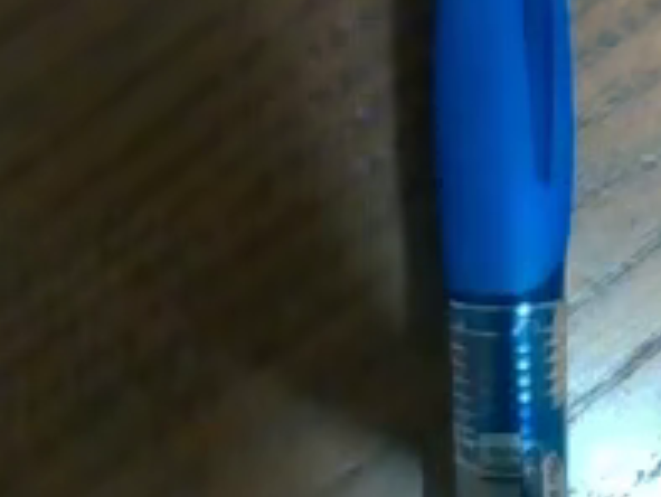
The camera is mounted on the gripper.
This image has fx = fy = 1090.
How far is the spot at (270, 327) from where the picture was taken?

10.1 cm

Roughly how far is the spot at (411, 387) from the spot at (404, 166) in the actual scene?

2.1 cm

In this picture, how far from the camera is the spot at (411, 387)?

10.3 cm

